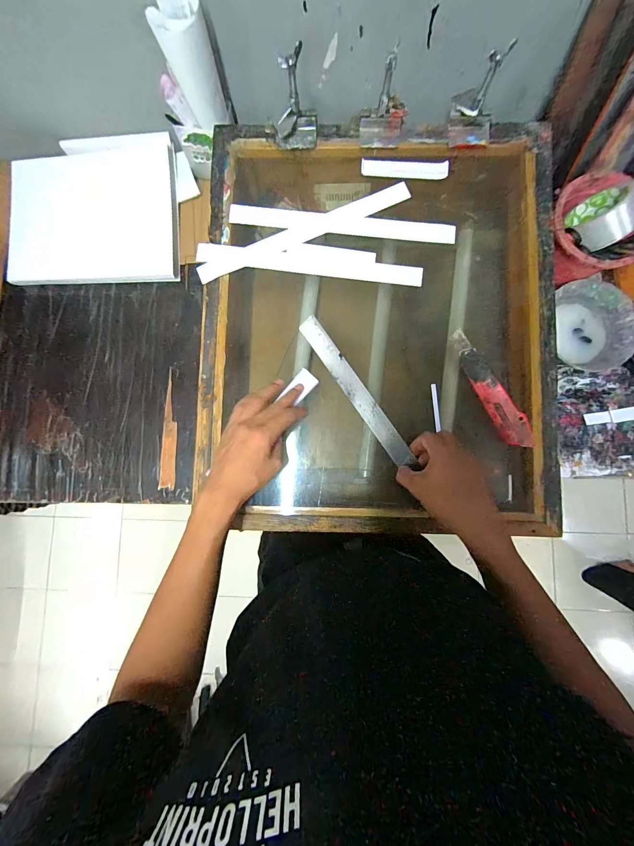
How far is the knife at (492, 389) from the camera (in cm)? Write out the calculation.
Opposite edges: (450, 340), (531, 447)
Actual size across the view: about 18.3 cm
Size in pixels = sqrt((531 - 450)^2 + (447 - 340)^2) = 134 px
Focal length: about 310 px
Depth = focal length * actual size / size in pixels = 310 * 18.3 / 134 = 42.3 cm
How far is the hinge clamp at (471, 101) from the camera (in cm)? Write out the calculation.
Opposite edges: (516, 39), (449, 147)
Actual size across the view: about 17.2 cm
Size in pixels = sqrt((516 - 449)^2 + (147 - 39)^2) = 127 px
Depth = focal length * actual size / size in pixels = 310 * 17.2 / 127 = 42.0 cm
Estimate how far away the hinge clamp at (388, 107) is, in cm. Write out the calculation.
Opposite edges: (397, 44), (373, 148)
Actual size across the view: about 14.7 cm
Size in pixels = sqrt((397 - 373)^2 + (148 - 44)^2) = 107 px
Depth = focal length * actual size / size in pixels = 310 * 14.7 / 107 = 42.6 cm
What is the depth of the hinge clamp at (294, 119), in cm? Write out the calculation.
Opposite edges: (299, 40), (295, 149)
Actual size across the view: about 15.1 cm
Size in pixels = sqrt((299 - 295)^2 + (149 - 40)^2) = 109 px
Depth = focal length * actual size / size in pixels = 310 * 15.1 / 109 = 42.9 cm
